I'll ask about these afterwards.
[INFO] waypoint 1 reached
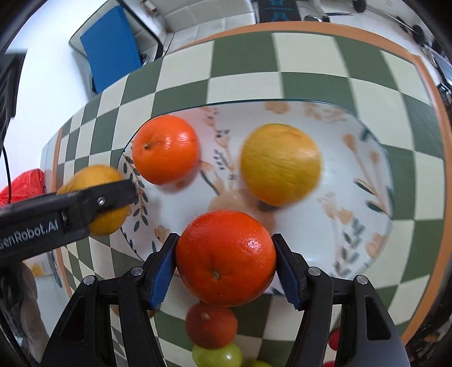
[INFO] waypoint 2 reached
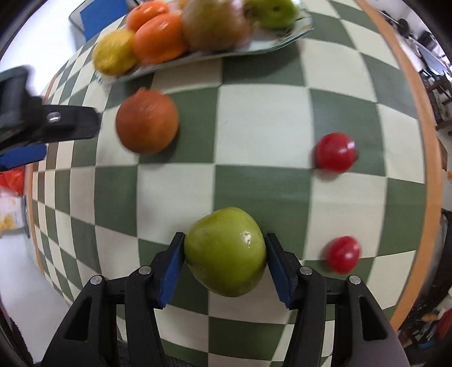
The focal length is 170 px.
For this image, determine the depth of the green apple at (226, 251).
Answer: 0.090m.
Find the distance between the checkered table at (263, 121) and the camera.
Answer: 0.124m.
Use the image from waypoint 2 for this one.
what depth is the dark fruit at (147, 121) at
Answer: 0.106m.
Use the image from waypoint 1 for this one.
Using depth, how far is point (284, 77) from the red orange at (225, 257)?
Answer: 0.172m.
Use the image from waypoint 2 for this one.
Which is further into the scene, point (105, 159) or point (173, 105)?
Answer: Point (105, 159).
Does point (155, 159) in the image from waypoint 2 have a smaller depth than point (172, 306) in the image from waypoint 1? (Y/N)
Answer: Y.
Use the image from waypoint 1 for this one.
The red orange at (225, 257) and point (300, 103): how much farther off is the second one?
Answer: 0.033m.
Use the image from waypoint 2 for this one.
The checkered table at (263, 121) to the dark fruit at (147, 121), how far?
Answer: 0.085m.
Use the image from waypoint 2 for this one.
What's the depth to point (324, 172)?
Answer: 0.115m.
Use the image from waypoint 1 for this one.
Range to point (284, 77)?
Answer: 0.143m.
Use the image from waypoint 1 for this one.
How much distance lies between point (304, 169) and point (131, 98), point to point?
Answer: 0.255m.
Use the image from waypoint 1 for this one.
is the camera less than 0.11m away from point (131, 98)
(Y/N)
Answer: N.
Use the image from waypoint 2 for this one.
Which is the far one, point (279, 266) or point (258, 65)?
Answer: Point (258, 65).
